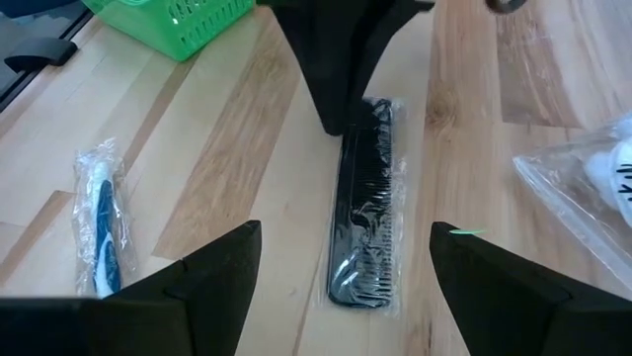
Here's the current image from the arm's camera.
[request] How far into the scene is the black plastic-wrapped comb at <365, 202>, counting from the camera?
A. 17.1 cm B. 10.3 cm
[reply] A.
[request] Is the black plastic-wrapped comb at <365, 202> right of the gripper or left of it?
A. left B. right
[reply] B.
